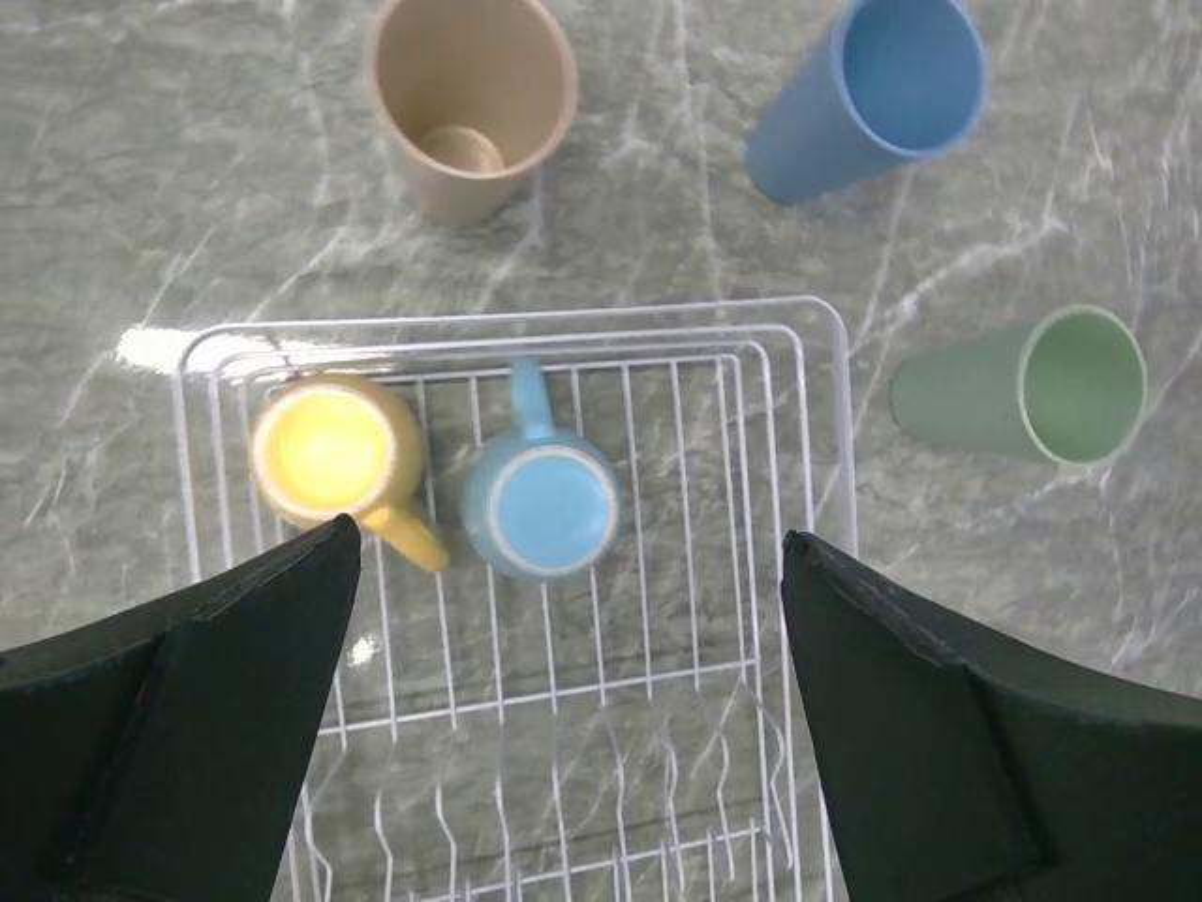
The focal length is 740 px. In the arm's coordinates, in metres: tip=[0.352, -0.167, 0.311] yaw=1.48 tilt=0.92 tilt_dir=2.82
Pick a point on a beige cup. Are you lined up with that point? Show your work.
Beige cup: at (474, 76)
Going straight down, the gripper lands at: (464, 492)
Offset right in the picture ≈ 0.003 m
Offset up in the picture ≈ 0.207 m
Picture right, in the arm's axes = (cos(yaw), sin(yaw)) = (cos(1.48), sin(1.48)) = (0.091, 0.996)
Picture up, in the arm's axes = (-sin(yaw), cos(yaw)) = (-0.996, 0.091)
Move = offset right × picture right + offset up × picture up = 0.003 × (0.091, 0.996) + 0.207 × (-0.996, 0.091) = (-0.206, 0.022) m
Target = tip + move = (0.352, -0.167) + (-0.206, 0.022) = (0.146, -0.145) m
Length of the move = √((-0.206)² + 0.022²) = 0.207 m
Lined up (within 0.02 m)? 0.207 ≥ 0.02, so no
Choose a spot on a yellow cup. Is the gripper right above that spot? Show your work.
Yellow cup: at (335, 446)
Going straight down, the gripper lands at: (464, 492)
Offset right in the picture ≈ -0.057 m
Offset up in the picture ≈ 0.021 m
Picture right, in the arm's axes = (cos(yaw), sin(yaw)) = (cos(1.48), sin(1.48)) = (0.091, 0.996)
Picture up, in the arm's axes = (-sin(yaw), cos(yaw)) = (-0.996, 0.091)
Move = offset right × picture right + offset up × picture up = -0.057 × (0.091, 0.996) + 0.021 × (-0.996, 0.091) = (-0.026, -0.055) m
Target = tip + move = (0.352, -0.167) + (-0.026, -0.055) = (0.326, -0.222) m
Length of the move = √((-0.026)² + (-0.055)²) = 0.061 m
Lined up (within 0.02 m)? 0.061 ≥ 0.02, so no
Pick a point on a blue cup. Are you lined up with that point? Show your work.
Blue cup: at (887, 94)
Going straight down, the gripper lands at: (464, 492)
Offset right in the picture ≈ 0.235 m
Offset up in the picture ≈ 0.226 m
Picture right, in the arm's axes = (cos(yaw), sin(yaw)) = (cos(1.48), sin(1.48)) = (0.091, 0.996)
Picture up, in the arm's axes = (-sin(yaw), cos(yaw)) = (-0.996, 0.091)
Move = offset right × picture right + offset up × picture up = 0.235 × (0.091, 0.996) + 0.226 × (-0.996, 0.091) = (-0.204, 0.255) m
Target = tip + move = (0.352, -0.167) + (-0.204, 0.255) = (0.148, 0.088) m
Length of the move = √((-0.204)² + 0.255²) = 0.327 m
Lined up (within 0.02 m)? 0.327 ≥ 0.02, so no
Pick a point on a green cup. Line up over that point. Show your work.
Green cup: at (1048, 389)
Going straight down, the gripper lands at: (464, 492)
Offset right in the picture ≈ 0.356 m
Offset up in the picture ≈ 0.063 m
Picture right, in the arm's axes = (cos(yaw), sin(yaw)) = (cos(1.48), sin(1.48)) = (0.091, 0.996)
Picture up, in the arm's axes = (-sin(yaw), cos(yaw)) = (-0.996, 0.091)
Move = offset right × picture right + offset up × picture up = 0.356 × (0.091, 0.996) + 0.063 × (-0.996, 0.091) = (-0.030, 0.360) m
Target = tip + move = (0.352, -0.167) + (-0.030, 0.360) = (0.322, 0.193) m
Length of the move = √((-0.030)² + 0.360²) = 0.361 m
Lined up before the move (within 0.02 m)? 0.361 ≥ 0.02, so no
